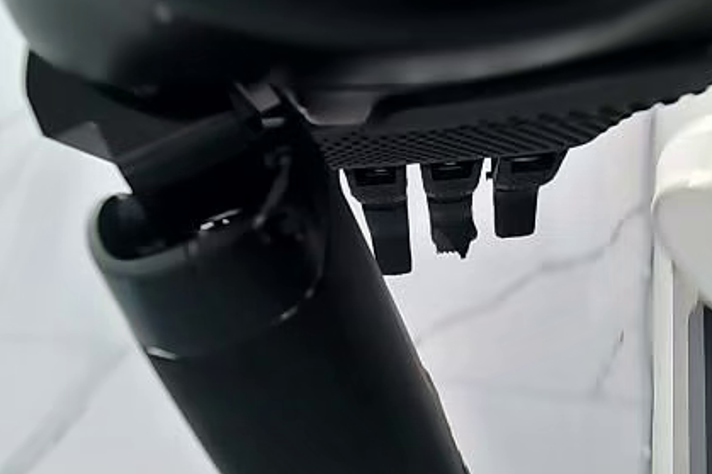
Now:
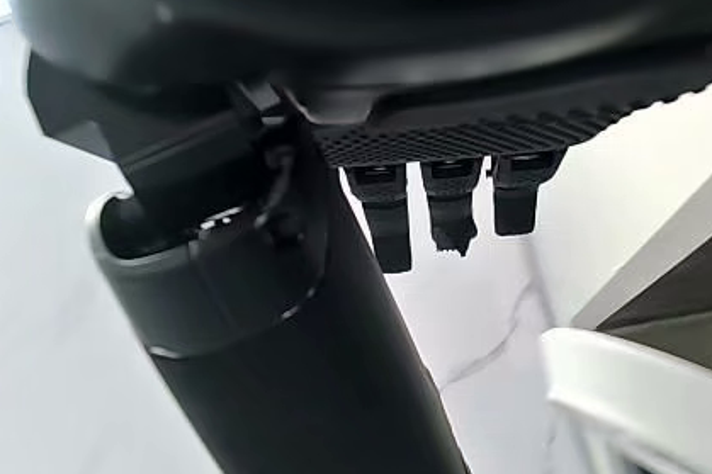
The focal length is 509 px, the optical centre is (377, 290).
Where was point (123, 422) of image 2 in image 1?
hidden
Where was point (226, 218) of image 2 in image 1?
on the gripper
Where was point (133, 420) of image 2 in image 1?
hidden
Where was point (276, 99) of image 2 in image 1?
on the gripper
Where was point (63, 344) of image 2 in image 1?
hidden
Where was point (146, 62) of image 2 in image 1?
on the gripper
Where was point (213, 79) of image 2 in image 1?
on the gripper
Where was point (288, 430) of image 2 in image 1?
on the gripper
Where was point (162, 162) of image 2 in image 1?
on the gripper
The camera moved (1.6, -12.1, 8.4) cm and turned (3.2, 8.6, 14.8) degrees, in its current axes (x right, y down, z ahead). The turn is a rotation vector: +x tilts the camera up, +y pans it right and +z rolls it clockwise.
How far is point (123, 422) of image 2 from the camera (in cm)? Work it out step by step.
Same point in image 1: hidden, so can't triangulate
Depth ≈ 60.1 cm
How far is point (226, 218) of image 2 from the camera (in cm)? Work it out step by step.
Same point in image 1: it moves with the camera, so can't triangulate
Depth ≈ 5.6 cm
